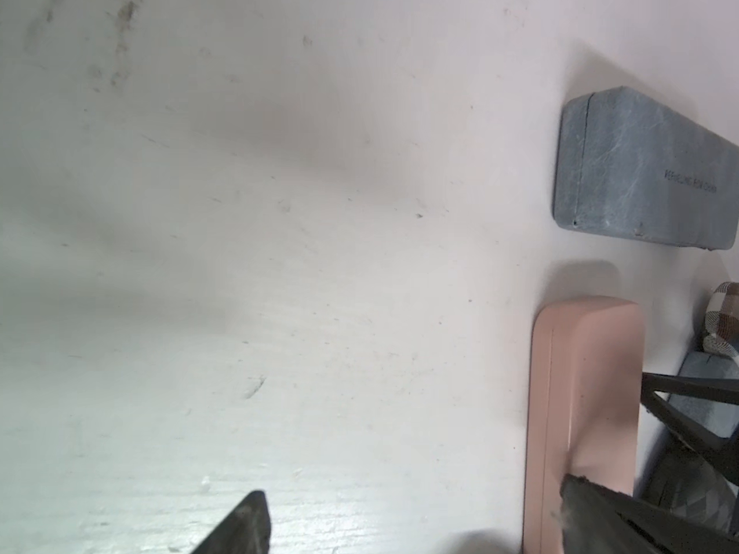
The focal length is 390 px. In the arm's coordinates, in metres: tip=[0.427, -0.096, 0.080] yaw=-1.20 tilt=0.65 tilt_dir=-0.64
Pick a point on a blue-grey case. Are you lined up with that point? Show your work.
Blue-grey case: at (651, 180)
Where the gripper would land if it went straight down: (324, 398)
Offset right in the picture ≈ 0.169 m
Offset up in the picture ≈ 0.086 m
Picture right, in the arm's axes = (cos(yaw), sin(yaw)) = (cos(-1.20), sin(-1.20)) = (0.362, -0.932)
Picture up, in the arm's axes = (-sin(yaw), cos(yaw)) = (0.932, 0.362)
Move = offset right * picture right + offset up * picture up = 0.169 * (0.362, -0.932) + 0.086 * (0.932, 0.362) = (0.141, -0.126) m
Goal = tip + move = (0.427, -0.096) + (0.141, -0.126) = (0.568, -0.222) m
Distance to move = sqrt(0.141^2 + (-0.126)^2) = 0.189 m
Lined up (within 0.02 m)? 0.189 >= 0.02, so no
